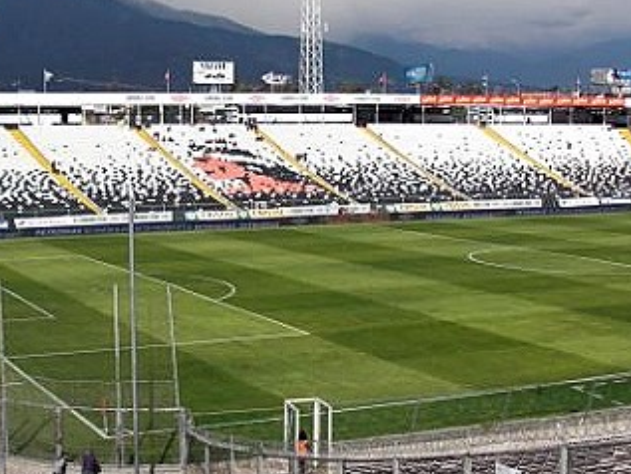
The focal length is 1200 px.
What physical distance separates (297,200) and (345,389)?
46994 millimetres

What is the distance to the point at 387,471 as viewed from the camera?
23.6 m

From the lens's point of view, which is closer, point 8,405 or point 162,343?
point 8,405

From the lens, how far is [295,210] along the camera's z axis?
3006 inches

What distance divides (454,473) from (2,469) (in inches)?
337

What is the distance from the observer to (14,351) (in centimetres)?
3608

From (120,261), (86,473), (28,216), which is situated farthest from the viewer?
(28,216)

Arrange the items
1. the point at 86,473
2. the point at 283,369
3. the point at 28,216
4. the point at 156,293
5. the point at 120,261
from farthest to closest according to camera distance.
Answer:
the point at 28,216 > the point at 120,261 > the point at 156,293 > the point at 283,369 > the point at 86,473

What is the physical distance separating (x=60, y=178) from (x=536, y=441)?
57926 millimetres

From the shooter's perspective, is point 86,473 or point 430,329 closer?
point 86,473

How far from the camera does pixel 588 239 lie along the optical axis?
66940mm

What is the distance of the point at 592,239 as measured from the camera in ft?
220

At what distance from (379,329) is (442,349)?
3575mm

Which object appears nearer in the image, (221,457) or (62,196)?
(221,457)

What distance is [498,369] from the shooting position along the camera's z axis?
34.7 meters

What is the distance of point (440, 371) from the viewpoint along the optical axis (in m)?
34.3

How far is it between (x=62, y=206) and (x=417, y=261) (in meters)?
25.2

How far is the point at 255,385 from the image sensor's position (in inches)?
1283

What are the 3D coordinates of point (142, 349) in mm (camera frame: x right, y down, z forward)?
(-5244, 3408, 36130)

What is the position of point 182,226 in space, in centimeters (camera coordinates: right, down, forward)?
(-803, -66, 7193)

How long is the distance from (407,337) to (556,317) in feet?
22.0

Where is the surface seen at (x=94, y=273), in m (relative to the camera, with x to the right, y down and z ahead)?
(-9.75, 1.63, 52.54)

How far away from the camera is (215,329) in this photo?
4030 cm
